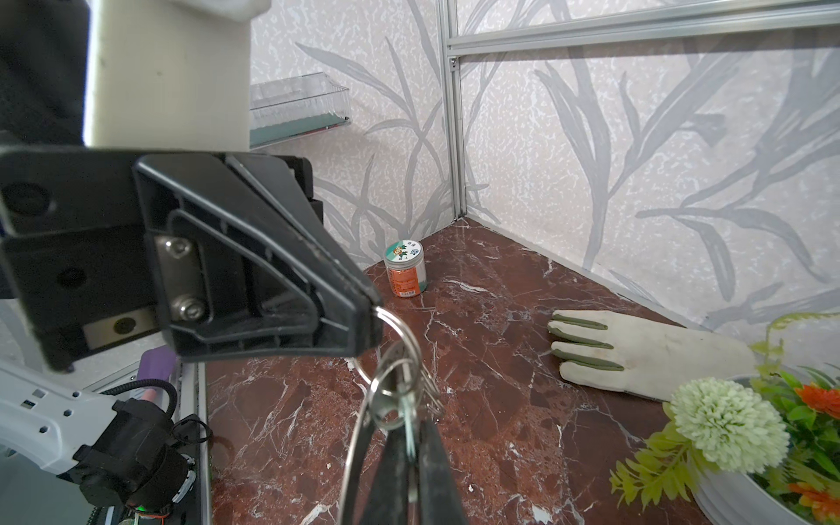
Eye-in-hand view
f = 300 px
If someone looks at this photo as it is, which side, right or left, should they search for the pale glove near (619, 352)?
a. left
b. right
b

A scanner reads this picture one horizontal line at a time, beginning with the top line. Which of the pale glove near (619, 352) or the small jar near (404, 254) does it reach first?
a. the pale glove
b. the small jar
b

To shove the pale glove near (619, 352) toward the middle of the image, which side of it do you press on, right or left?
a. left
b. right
b

